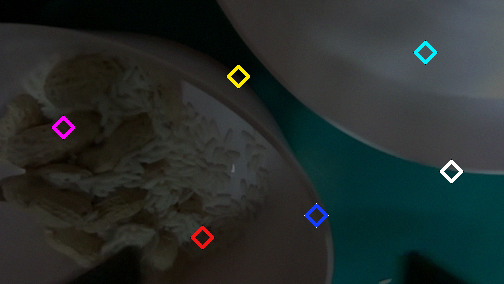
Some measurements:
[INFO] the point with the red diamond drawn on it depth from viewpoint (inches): 5.2
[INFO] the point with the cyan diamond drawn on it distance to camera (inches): 3.7
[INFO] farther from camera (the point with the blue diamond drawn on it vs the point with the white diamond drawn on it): point with the white diamond drawn on it
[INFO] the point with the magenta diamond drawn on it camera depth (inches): 4.1
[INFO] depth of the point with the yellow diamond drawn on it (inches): 4.2
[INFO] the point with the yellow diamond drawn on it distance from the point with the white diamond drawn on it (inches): 3.4
